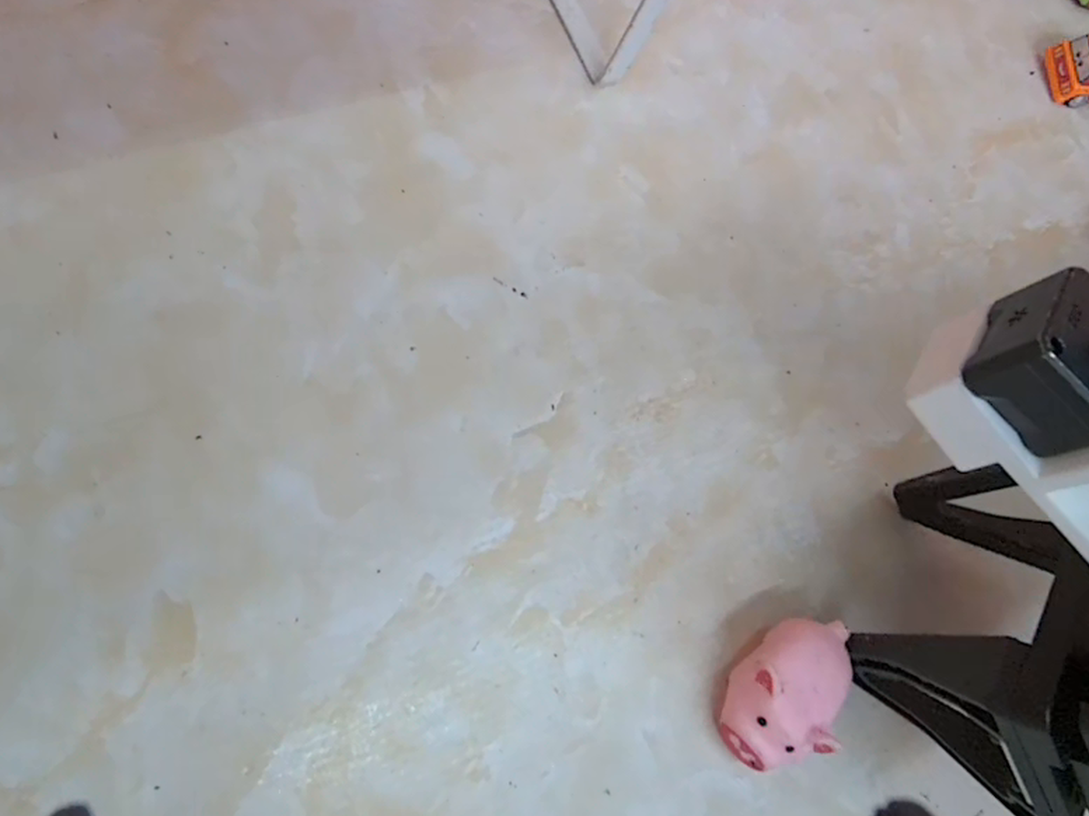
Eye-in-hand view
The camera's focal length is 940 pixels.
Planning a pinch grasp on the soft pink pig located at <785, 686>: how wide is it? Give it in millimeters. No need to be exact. It's about 34 millimeters across.
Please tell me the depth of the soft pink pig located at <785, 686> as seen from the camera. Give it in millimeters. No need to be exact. I'd estimate 290 millimeters.
